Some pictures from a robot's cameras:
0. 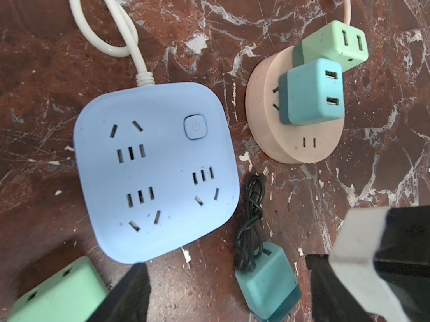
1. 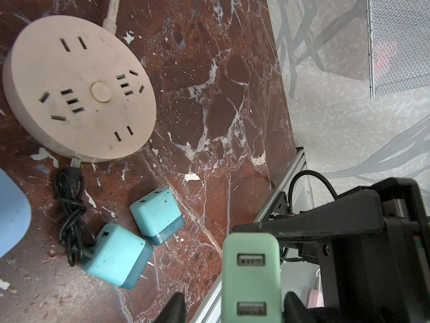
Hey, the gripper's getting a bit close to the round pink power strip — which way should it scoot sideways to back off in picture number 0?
Left
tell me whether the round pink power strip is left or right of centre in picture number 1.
Left
